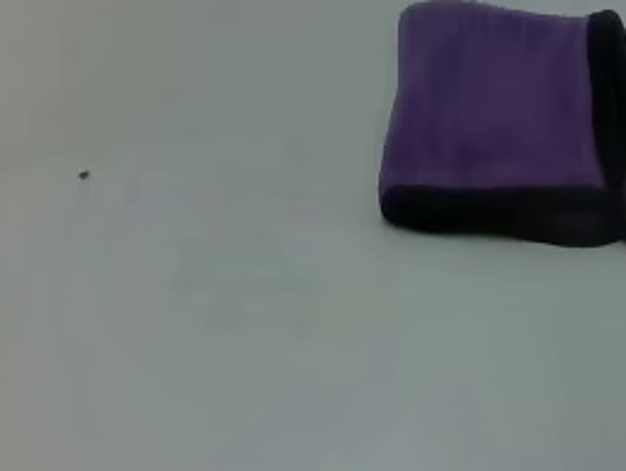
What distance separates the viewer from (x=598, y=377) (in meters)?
0.537

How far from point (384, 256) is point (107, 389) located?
4.59 inches

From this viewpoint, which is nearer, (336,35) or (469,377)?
(469,377)

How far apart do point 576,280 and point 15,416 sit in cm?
21.4

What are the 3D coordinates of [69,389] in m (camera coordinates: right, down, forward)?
(-0.088, 0.056, 0.548)

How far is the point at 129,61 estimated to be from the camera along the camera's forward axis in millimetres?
642

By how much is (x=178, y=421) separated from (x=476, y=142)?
162mm

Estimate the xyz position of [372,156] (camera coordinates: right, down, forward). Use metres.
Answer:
(0.024, -0.032, 0.605)

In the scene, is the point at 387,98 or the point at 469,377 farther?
the point at 387,98

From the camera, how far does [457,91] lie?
1.978 ft

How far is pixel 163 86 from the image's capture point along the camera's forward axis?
24.92 inches

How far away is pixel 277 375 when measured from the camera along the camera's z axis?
1.792 feet

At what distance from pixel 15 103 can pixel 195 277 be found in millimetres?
119

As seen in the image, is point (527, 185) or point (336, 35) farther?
point (336, 35)

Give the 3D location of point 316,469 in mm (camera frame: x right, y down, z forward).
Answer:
(1, 83, 522)

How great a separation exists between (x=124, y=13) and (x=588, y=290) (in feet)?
0.789

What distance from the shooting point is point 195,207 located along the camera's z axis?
59.5cm

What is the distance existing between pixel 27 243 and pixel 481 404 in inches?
7.42

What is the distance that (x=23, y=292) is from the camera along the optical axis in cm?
57.5

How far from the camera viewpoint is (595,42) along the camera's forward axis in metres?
0.605

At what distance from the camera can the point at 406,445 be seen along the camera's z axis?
0.526 metres
